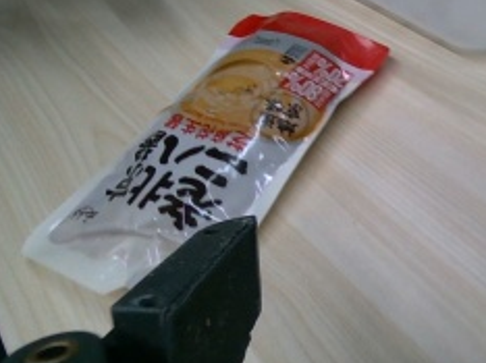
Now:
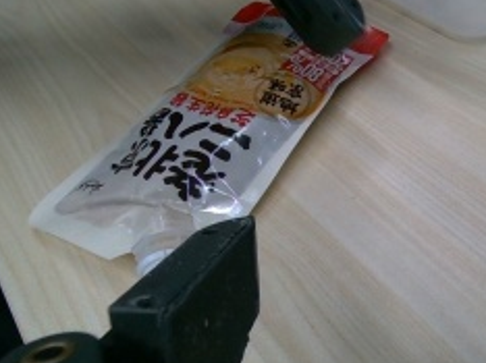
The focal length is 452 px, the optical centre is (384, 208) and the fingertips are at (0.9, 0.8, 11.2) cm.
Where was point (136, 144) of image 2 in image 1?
[130, 169]
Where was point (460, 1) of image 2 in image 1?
[464, 12]
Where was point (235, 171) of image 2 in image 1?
[232, 197]
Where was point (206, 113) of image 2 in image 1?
[202, 136]
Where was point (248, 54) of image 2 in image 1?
[244, 73]
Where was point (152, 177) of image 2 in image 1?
[147, 206]
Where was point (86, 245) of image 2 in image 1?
[80, 278]
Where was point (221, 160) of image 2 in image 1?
[218, 187]
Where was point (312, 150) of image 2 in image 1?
[312, 173]
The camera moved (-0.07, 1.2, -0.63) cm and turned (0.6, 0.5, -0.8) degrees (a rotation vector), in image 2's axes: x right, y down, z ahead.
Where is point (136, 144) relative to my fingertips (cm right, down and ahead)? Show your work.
Match in image 1: (130, 169)
Lens distortion: small
With the camera's turn undone = (130, 169) rotated by (-0.6, -0.5, 0.8) degrees = (126, 170)
Parallax in y = 170 - 144 = 26 px
Pixels from centre = 170 - 208 = -38 px
Depth = (focal length × move down - pixels from centre × move ahead) / parallax = (452 × 1.2 - (-38) × (-0.63)) / 26 = (542.4 - 23.94) / 26 = 518.46 / 26 = 19.9 cm
Right of the camera = (x - centre x) × depth / focal length = (136 - 384) × 19.9 / 452 = -10.9 cm
Down from the camera = (y - centre y) × depth / focal length = (144 - 208) × 19.9 / 452 = -2.8 cm
From the fingertips = (right, down, depth) - fingertips = (-10.9, -2.8, 19.9) - (0.9, 0.8, 11.2) = (-11.8, -3.6, 8.7) cm
Between the fingers? no
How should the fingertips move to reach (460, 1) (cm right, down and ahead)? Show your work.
Match in image 1: (464, 12)
Lens distortion: small
With the camera's turn undone = (464, 12) rotated by (-0.6, -0.5, 0.8) degrees = (462, 19)
Parallax in y = 19 - 1 = 18 px
Pixels from centre = 19 - 208 = -189 px
Depth = (focal length × move down - pixels from centre × move ahead) / parallax = (452 × 1.2 - (-189) × (-0.63)) / 18 = (542.4 - 119.07) / 18 = 423.33 / 18 = 23.5 cm
Right of the camera = (x - centre x) × depth / focal length = (460 - 384) × 23.5 / 452 = 4.0 cm
Down from the camera = (y - centre y) × depth / focal length = (1 - 208) × 23.5 / 452 = -10.8 cm
From the fingertips = (right, down, depth) - fingertips = (4.0, -10.8, 23.5) - (0.9, 0.8, 11.2) = (3.1, -11.6, 12.3) cm
Between the fingers? no
